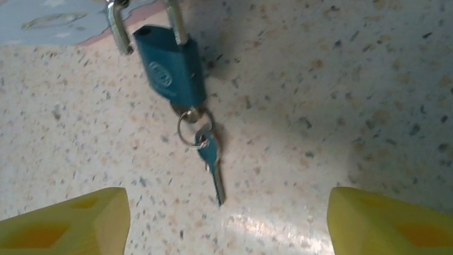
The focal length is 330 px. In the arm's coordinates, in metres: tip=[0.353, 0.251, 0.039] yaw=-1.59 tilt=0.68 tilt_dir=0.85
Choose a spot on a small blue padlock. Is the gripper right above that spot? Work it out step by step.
Small blue padlock: pixel (169, 68)
Where the gripper would land: (268, 176)
Gap right in the image ~ -0.023 m
Gap up in the image ~ 0.040 m
Image right, in the arm's axes = (cos(yaw), sin(yaw)) = (cos(-1.59), sin(-1.59)) = (-0.019, -1.000)
Image up, in the arm's axes = (-sin(yaw), cos(yaw)) = (1.000, -0.019)
Move = gap right * image right + gap up * image up = -0.023 * (-0.019, -1.000) + 0.040 * (1.000, -0.019) = (0.040, 0.022) m
New position = tip + move = (0.353, 0.251) + (0.040, 0.022) = (0.393, 0.273) m
Distance to move = sqrt(0.040**2 + 0.022**2) = 0.046 m
Lined up (within 0.02 m)? 0.046 >= 0.02, so no
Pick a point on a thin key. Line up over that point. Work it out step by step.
Thin key: pixel (213, 165)
Where the gripper would land: (268, 176)
Gap right in the image ~ -0.021 m
Gap up in the image ~ 0.003 m
Image right, in the arm's axes = (cos(yaw), sin(yaw)) = (cos(-1.59), sin(-1.59)) = (-0.019, -1.000)
Image up, in the arm's axes = (-sin(yaw), cos(yaw)) = (1.000, -0.019)
Move = gap right * image right + gap up * image up = -0.021 * (-0.019, -1.000) + 0.003 * (1.000, -0.019) = (0.003, 0.021) m
New position = tip + move = (0.353, 0.251) + (0.003, 0.021) = (0.356, 0.272) m
Distance to move = sqrt(0.003**2 + 0.021**2) = 0.021 m
Lined up before the move (within 0.02 m)? 0.021 >= 0.02, so no
